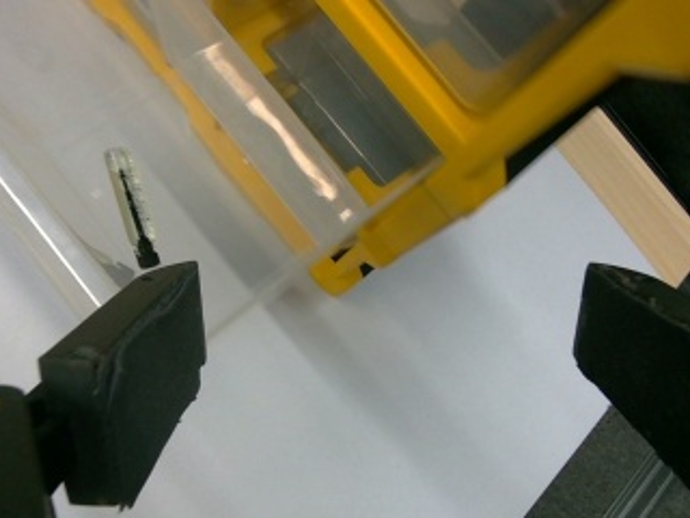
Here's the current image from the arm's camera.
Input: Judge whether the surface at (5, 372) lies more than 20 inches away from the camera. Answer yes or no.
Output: No
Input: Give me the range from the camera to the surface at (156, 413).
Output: 7.6 centimetres
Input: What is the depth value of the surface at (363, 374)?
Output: 32.5 centimetres
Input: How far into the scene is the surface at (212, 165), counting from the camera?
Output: 33.3 centimetres
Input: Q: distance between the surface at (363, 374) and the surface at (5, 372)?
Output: 22.0 centimetres
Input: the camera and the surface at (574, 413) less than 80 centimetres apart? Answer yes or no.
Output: Yes
